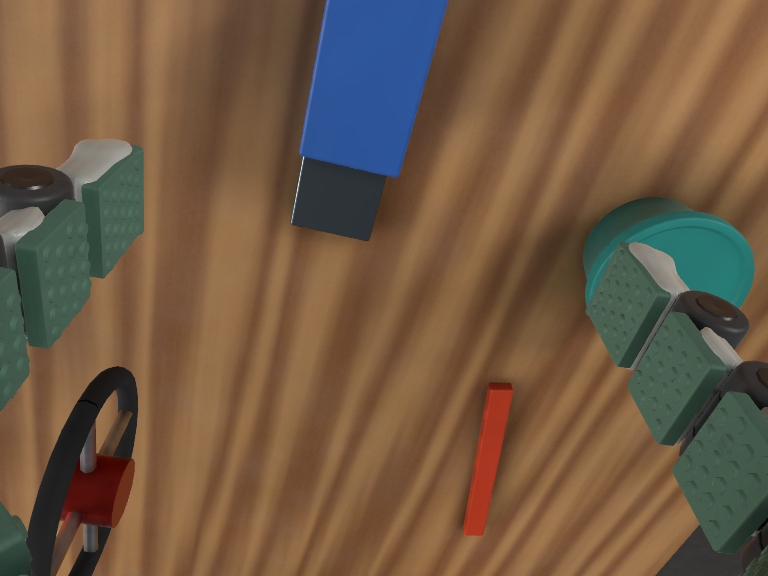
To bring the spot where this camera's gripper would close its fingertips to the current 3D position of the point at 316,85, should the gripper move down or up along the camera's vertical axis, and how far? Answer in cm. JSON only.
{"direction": "up", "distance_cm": 7.8}

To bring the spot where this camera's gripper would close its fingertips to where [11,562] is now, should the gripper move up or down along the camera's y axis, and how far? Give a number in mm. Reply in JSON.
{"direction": "down", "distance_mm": 40}

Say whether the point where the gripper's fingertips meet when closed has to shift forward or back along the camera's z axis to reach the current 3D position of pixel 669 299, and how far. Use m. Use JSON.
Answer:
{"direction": "back", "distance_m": 0.018}

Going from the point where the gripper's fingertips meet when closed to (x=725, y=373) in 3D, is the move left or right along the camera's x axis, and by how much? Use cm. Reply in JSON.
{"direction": "right", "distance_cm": 6.5}

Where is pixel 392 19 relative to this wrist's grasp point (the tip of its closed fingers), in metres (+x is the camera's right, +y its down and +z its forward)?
(0.004, -0.101, 0.105)

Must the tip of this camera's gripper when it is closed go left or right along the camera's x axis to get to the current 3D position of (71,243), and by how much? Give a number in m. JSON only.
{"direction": "left", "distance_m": 0.057}

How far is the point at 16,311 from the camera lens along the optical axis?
3.69 inches

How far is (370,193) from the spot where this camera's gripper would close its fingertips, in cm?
20.7

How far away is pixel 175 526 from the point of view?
21.64 inches

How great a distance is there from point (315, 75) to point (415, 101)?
0.152 ft

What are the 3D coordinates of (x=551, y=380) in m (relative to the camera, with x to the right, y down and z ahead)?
(0.128, 0.071, 0.455)

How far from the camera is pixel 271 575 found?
594 mm

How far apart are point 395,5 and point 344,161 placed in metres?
0.073

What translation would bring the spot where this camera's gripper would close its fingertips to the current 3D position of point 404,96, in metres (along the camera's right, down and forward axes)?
(0.010, -0.074, 0.122)

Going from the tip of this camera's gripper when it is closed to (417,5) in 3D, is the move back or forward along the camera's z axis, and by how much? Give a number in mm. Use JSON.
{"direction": "forward", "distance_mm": 102}

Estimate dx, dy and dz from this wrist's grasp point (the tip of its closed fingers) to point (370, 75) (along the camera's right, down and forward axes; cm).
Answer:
(-0.6, -8.2, 11.7)

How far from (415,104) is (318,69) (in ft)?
0.151

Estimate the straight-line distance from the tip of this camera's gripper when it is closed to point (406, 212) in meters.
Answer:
0.230

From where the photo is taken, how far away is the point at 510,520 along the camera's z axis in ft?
1.802

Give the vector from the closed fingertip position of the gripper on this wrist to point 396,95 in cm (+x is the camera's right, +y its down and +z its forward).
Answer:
(0.6, -7.4, 12.2)
